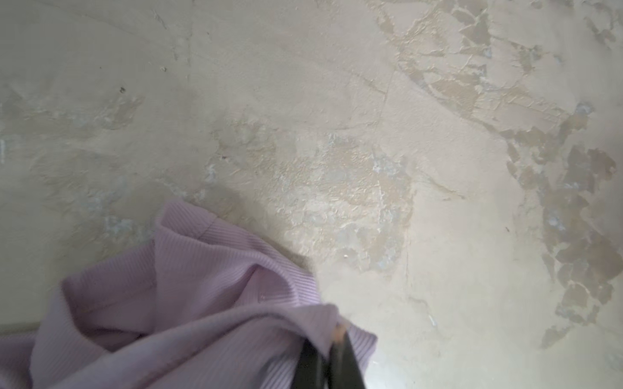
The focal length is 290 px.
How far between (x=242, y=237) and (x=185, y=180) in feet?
0.153

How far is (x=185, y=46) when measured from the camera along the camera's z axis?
0.179m

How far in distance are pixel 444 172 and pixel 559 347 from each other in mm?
175

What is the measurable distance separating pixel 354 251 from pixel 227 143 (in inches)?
4.23

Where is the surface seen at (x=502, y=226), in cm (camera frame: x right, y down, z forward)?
(15.5, 2.4, 22.7)

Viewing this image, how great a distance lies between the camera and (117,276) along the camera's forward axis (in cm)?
16.3

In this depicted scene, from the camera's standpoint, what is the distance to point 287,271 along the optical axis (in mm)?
182

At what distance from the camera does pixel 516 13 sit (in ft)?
0.758

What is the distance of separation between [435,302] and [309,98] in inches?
6.56

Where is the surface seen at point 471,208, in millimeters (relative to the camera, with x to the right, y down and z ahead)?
(126, 10, 221)

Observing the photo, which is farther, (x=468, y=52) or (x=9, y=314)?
(x=468, y=52)

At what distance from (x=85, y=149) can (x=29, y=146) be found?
2.6cm

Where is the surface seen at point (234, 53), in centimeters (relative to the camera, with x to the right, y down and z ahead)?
(-4.9, -8.5, 18.4)

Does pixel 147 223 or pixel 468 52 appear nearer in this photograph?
pixel 147 223

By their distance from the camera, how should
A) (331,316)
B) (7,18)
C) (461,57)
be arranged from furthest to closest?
1. (461,57)
2. (7,18)
3. (331,316)

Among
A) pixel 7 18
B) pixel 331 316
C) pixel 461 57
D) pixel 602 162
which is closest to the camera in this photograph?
pixel 331 316

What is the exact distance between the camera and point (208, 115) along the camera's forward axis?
0.596ft

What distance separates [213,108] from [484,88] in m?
0.208

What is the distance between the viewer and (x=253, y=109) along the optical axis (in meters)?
0.187

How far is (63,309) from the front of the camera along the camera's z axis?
151 millimetres

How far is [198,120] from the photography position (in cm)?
18.0

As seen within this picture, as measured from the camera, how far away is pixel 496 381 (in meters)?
0.225

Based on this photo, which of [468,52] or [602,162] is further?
[602,162]
